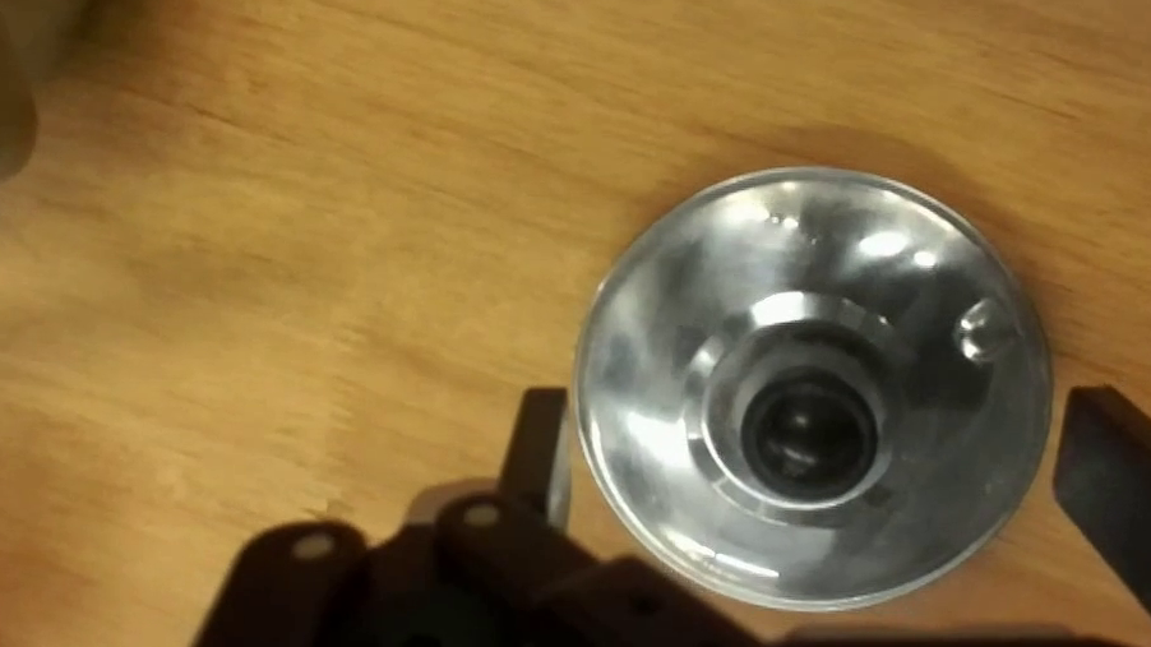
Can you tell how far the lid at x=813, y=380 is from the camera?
roughly 18.3 cm

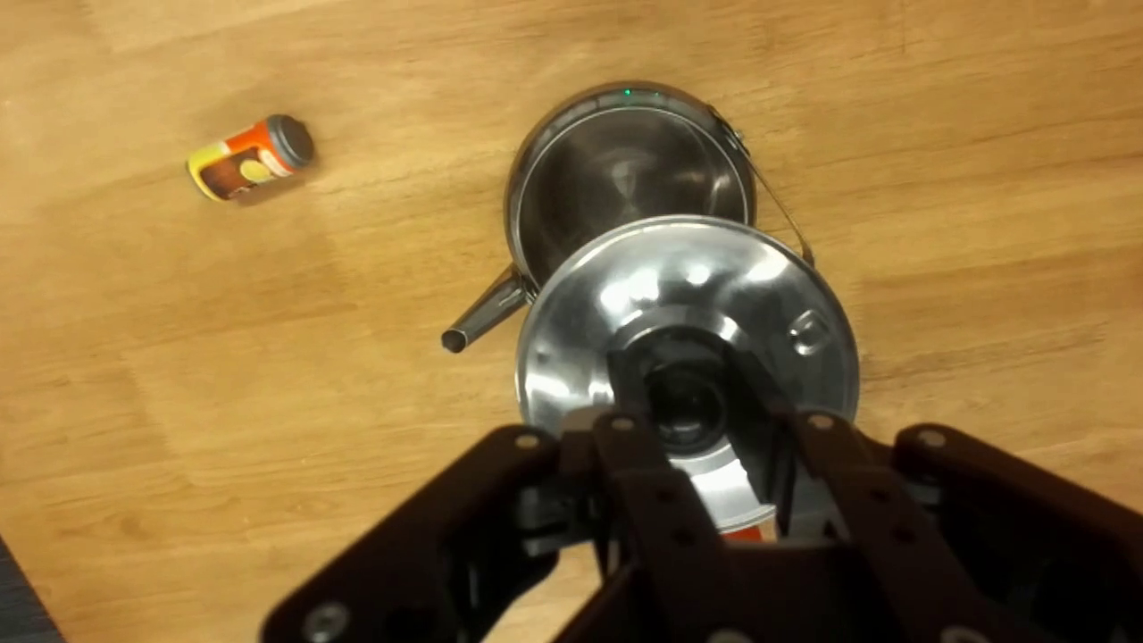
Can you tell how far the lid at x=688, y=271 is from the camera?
roughly 17.8 cm

